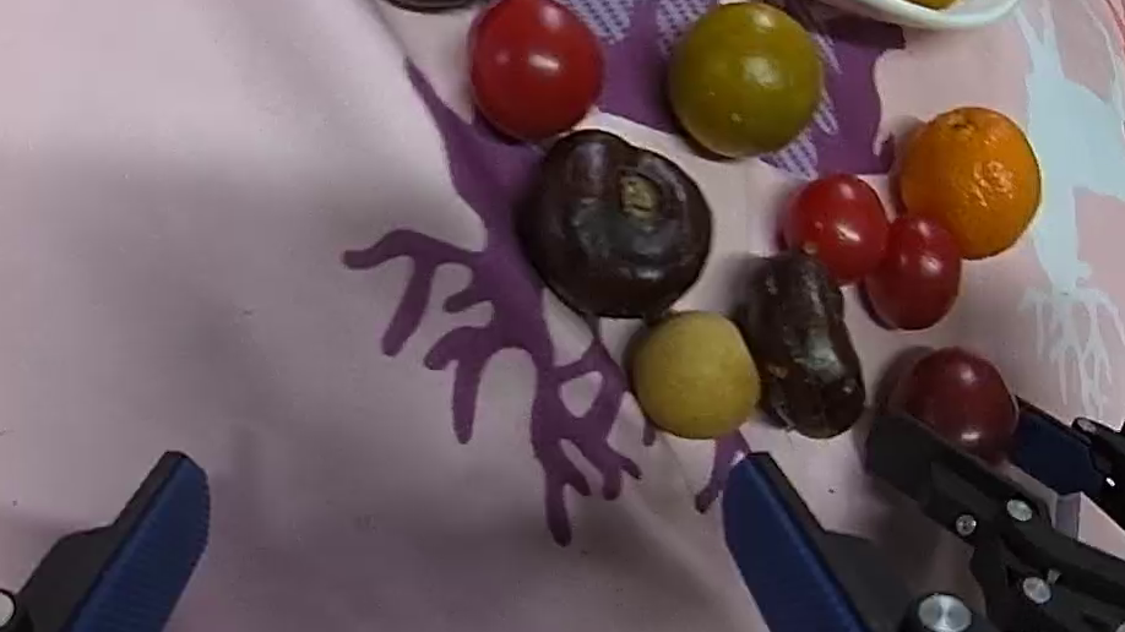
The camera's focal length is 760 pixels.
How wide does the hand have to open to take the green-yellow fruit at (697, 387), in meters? 0.026 m
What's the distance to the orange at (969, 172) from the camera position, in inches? 6.9 in
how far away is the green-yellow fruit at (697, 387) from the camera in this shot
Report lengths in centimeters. 14.9 cm
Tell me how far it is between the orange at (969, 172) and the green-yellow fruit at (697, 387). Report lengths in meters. 0.110 m
